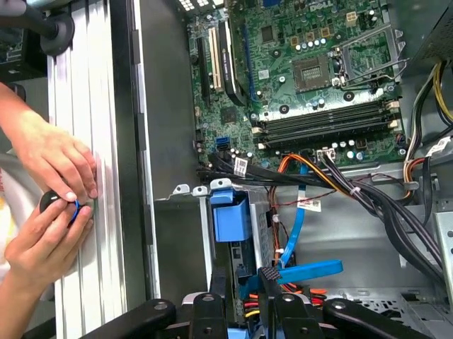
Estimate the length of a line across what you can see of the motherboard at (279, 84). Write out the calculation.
Actual size ≈ 25.1 cm
Endpoints: (192, 85), (397, 83)
Apparent size = √((397 - 192)² + (85 - 83)²) = 205 px
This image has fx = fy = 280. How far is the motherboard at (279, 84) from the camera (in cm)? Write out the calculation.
Depth = focal length × actual size / apparent size = 280 × 25.1 / 205 = 34.3 cm
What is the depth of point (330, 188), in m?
0.280
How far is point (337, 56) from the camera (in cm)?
32.9
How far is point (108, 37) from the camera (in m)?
0.476
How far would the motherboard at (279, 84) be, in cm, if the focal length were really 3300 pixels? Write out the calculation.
Depth = focal length × actual size / apparent size = 3300 × 25.1 / 205 = 404.0 cm
